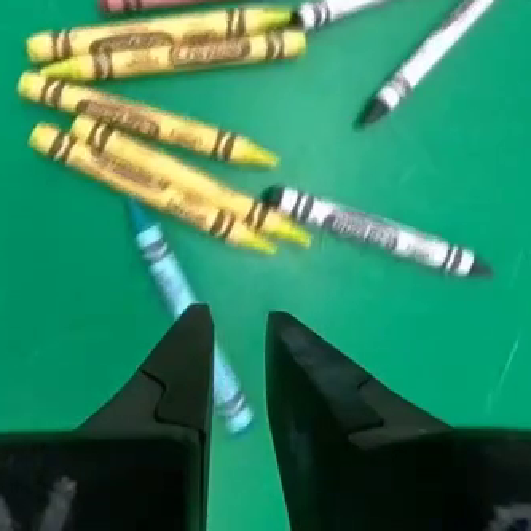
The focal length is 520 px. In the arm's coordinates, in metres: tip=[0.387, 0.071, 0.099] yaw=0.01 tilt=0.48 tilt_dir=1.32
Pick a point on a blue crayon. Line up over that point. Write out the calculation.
Blue crayon: pixel (168, 275)
Going straight down, the gripper lands at: (195, 320)
Gap right in the picture ≈ -0.010 m
Gap up in the picture ≈ 0.015 m
Picture right, in the arm's axes = (cos(yaw), sin(yaw)) = (cos(0.01), sin(0.01)) = (1.000, 0.010)
Picture up, in the arm's axes = (-sin(yaw), cos(yaw)) = (-0.010, 1.000)
Move = gap right × picture right + gap up × picture up = -0.010 × (1.000, 0.010) + 0.015 × (-0.010, 1.000) = (-0.010, 0.015) m
Goal = tip + move = (0.387, 0.071) + (-0.010, 0.015) = (0.377, 0.086) m
Length of the move = √((-0.010)² + 0.015²) = 0.018 m
Lined up before moving (within 0.02 m)? 0.018 < 0.02, so yes
